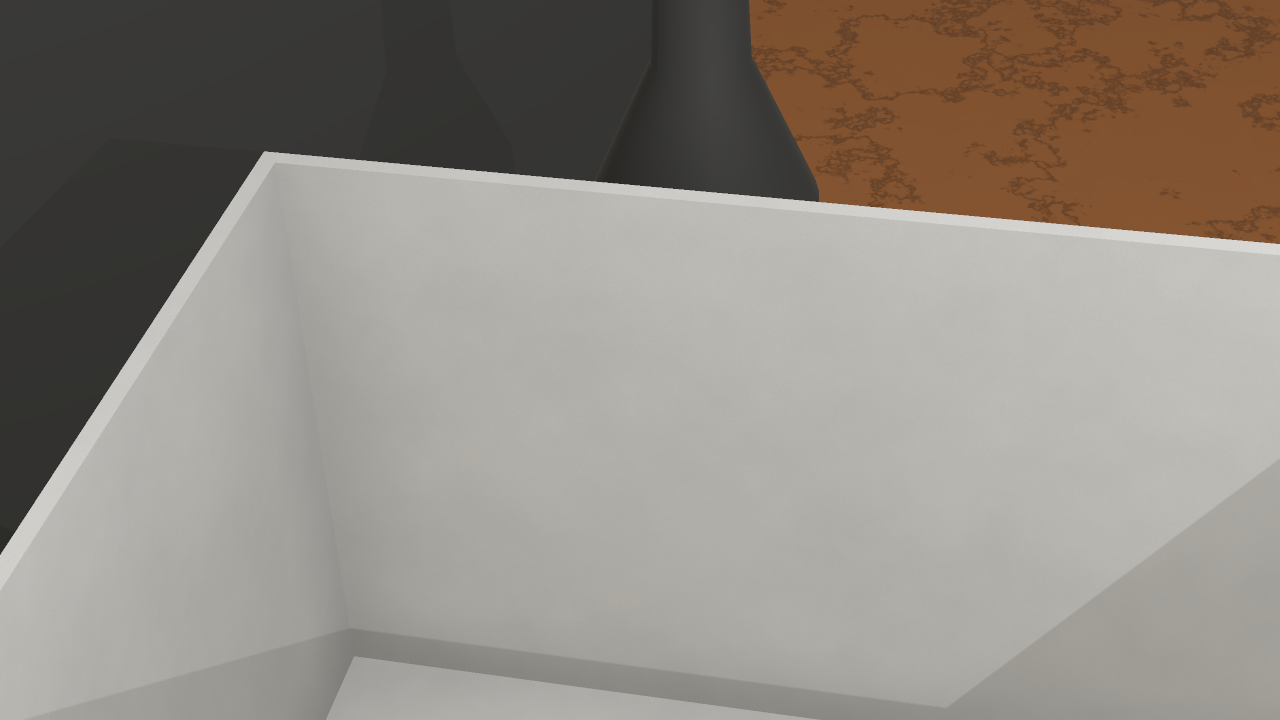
[request] between point x=1195, y=198 and point x=23, y=709 which is further from camera
A: point x=23, y=709 B: point x=1195, y=198
[reply] B
[request] Is point x=1000, y=199 more in the foreground than point x=226, y=101?
A: Yes B: No
[reply] B
[request] Tell me the distance from the viewpoint to point x=614, y=111.
A: 47 in B: 101 in C: 32 in D: 69 in
[reply] A
